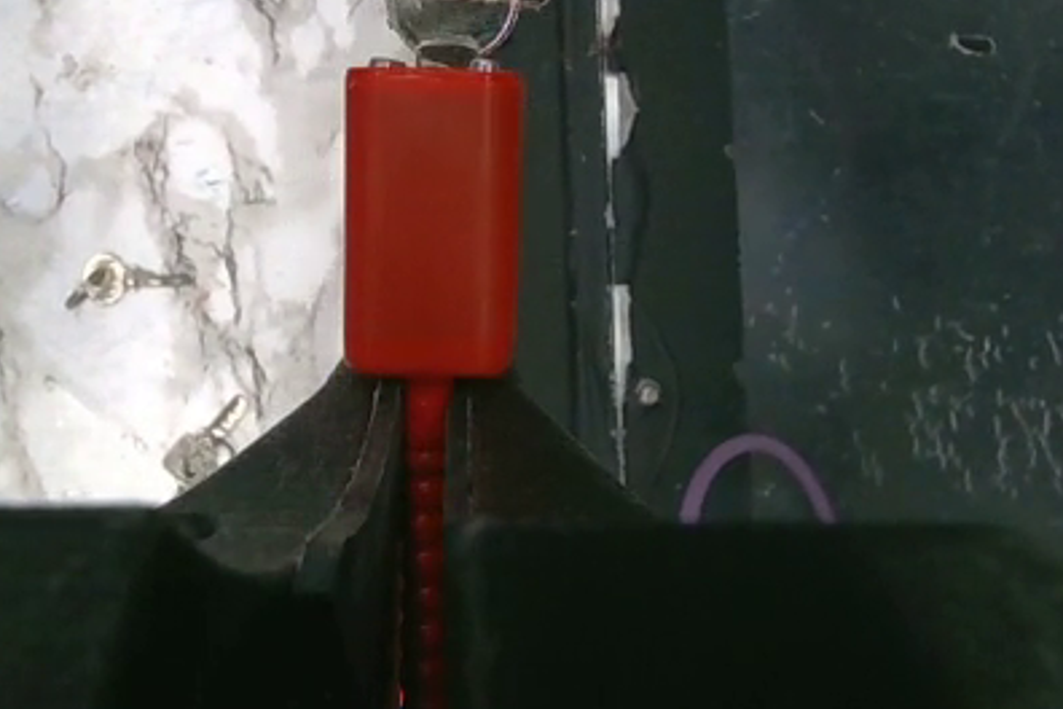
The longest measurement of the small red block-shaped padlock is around 3.0 centimetres.
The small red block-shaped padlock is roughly 1.7 centimetres across.
